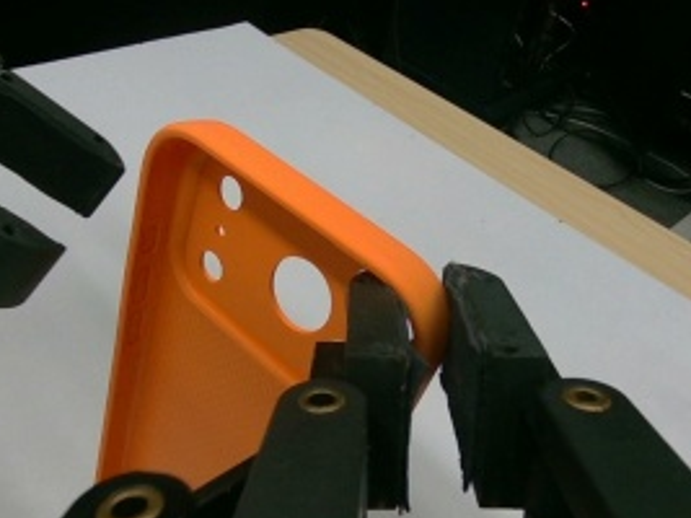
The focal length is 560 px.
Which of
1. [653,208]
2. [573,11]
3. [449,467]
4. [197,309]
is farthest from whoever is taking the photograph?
[573,11]

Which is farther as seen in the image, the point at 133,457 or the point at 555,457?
the point at 133,457

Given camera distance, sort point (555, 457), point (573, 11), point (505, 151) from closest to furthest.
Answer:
point (555, 457)
point (505, 151)
point (573, 11)

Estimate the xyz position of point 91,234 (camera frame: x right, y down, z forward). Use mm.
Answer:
(-155, -15, 353)

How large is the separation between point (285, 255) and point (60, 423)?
213mm

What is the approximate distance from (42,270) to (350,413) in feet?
0.345

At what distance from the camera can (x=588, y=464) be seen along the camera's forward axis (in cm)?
5.6

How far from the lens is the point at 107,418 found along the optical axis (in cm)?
15.6

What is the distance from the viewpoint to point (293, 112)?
1.589 feet

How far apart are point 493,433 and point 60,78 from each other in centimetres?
51.7

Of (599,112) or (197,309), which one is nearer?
(197,309)

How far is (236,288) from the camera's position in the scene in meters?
0.114

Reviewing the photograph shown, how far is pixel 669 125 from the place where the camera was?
5.937ft

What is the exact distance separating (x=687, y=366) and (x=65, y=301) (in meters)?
0.355

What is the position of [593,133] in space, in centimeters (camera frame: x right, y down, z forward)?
(82.3, -41.5, 183.6)

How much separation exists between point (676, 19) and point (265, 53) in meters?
1.554

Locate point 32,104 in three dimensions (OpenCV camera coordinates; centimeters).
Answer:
(-8.5, -4.2, 15.8)

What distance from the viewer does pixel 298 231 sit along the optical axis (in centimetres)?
9.9

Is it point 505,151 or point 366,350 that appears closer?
point 366,350

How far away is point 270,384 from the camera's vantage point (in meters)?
0.112

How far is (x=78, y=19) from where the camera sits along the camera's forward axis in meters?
1.217

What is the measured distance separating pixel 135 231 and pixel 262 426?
0.048m

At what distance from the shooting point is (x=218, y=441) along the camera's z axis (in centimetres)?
13.4
